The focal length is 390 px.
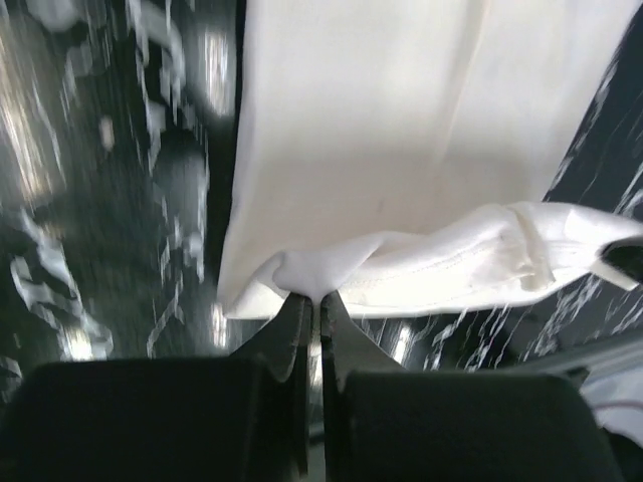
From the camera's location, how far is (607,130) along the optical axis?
297 mm

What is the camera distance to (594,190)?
0.332 metres

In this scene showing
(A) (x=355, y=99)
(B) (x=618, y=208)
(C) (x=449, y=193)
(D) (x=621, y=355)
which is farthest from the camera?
(D) (x=621, y=355)

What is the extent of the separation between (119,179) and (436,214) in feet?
0.636

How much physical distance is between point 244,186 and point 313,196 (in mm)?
41

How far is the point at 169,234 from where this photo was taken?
0.673ft

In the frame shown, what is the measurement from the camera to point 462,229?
0.177 m

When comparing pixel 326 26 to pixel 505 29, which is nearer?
pixel 326 26

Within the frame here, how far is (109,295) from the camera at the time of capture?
210 millimetres

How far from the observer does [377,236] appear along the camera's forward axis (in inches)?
6.27

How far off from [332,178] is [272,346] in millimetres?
152

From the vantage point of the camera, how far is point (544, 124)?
10.54 inches

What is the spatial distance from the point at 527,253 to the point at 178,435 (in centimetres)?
19.6

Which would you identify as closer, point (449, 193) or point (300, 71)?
point (300, 71)

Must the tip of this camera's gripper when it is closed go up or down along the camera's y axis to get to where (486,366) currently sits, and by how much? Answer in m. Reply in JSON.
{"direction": "down", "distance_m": 0.114}

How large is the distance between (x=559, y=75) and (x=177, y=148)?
0.239 m

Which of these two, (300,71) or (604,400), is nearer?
(300,71)

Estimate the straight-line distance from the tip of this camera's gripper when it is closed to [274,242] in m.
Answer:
0.089

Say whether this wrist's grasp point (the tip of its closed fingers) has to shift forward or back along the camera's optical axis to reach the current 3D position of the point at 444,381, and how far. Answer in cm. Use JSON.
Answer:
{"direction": "back", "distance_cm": 11.6}

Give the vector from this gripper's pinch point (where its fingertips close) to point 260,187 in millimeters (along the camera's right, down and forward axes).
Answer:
(-32, -50, 61)

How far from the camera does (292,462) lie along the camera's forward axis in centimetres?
7.2

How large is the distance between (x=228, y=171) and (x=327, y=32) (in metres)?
0.081

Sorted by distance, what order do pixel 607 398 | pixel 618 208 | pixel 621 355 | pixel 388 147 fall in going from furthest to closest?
pixel 607 398 → pixel 621 355 → pixel 618 208 → pixel 388 147

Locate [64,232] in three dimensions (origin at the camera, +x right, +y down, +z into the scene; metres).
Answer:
(-0.123, -0.006, 0.184)

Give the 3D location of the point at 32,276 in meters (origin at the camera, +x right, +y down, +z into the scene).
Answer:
(-0.142, 0.016, 0.189)

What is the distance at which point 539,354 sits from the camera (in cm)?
46.8

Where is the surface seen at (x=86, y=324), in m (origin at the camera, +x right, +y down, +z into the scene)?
(-0.130, 0.044, 0.214)
